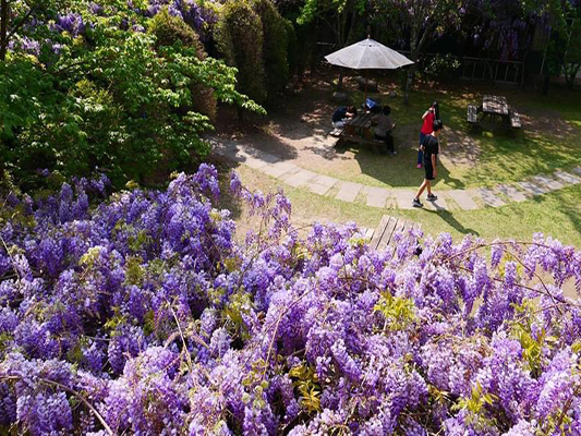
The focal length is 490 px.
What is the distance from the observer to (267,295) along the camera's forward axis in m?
2.83

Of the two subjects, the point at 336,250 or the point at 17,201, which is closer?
the point at 336,250

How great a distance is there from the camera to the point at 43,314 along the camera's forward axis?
2506mm

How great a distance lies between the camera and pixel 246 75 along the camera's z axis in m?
12.6

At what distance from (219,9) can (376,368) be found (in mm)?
12090

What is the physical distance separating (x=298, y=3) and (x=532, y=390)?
54.0 feet

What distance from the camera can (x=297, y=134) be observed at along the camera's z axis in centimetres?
1276

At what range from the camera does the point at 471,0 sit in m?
15.3

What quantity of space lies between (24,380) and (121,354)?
1.52ft

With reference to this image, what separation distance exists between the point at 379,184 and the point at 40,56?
6.64 m

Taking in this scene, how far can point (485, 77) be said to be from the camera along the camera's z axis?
18.5 meters

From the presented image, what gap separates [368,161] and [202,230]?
827cm

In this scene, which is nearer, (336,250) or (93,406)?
(93,406)

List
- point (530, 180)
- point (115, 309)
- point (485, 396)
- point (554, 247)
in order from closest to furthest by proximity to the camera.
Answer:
point (485, 396), point (115, 309), point (554, 247), point (530, 180)

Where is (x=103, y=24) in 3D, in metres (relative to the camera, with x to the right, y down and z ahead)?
(-2.14, -2.21, 5.60)

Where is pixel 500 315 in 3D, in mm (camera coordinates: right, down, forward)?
(1246, 578, 2862)

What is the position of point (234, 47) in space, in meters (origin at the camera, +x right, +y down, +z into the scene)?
(-1.42, -4.35, 12.46)

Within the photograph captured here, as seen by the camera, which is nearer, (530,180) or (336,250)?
(336,250)

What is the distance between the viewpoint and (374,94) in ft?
53.3

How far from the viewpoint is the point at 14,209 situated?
11.5 feet

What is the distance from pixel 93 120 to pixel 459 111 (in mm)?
11550

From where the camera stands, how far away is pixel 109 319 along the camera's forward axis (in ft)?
8.69

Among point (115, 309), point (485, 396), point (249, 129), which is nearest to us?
point (485, 396)
